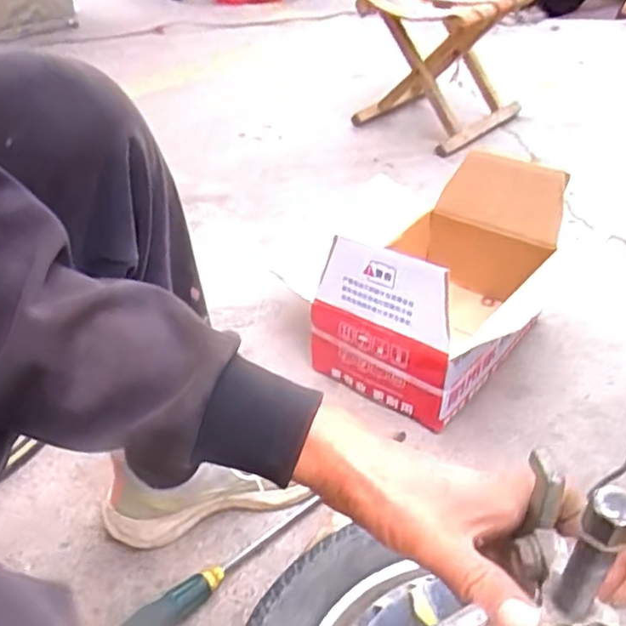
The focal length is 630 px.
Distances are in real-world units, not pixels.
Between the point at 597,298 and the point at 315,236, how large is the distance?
0.48 meters

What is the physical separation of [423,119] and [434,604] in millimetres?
1308

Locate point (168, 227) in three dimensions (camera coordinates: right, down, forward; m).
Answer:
(-0.104, -0.061, 0.456)

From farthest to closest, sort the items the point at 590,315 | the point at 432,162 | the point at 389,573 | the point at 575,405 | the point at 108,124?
the point at 432,162 → the point at 590,315 → the point at 575,405 → the point at 389,573 → the point at 108,124

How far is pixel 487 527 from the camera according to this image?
0.31 meters

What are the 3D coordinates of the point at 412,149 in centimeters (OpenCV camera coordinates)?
(22.3, -36.6, 146.5)

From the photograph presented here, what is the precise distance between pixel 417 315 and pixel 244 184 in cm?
71.5

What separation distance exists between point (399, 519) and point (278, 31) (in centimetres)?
220.2

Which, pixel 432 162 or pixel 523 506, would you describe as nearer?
pixel 523 506

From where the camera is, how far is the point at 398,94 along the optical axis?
1.52 metres

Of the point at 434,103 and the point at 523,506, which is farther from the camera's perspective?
the point at 434,103

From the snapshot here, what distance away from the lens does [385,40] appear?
1.90m

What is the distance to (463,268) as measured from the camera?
1032 millimetres

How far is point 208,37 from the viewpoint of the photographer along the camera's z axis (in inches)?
86.54

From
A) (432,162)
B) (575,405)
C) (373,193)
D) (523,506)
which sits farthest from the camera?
(432,162)

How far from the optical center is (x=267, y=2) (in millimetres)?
2395

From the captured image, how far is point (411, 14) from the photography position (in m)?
1.44

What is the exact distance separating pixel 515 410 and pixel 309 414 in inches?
23.25

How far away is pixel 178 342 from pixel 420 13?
1.32 m

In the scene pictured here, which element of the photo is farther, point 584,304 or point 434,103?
point 434,103

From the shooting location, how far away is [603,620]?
0.27 m

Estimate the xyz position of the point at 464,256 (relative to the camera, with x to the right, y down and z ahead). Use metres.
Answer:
(0.237, -0.088, 1.016)

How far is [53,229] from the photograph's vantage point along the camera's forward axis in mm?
343
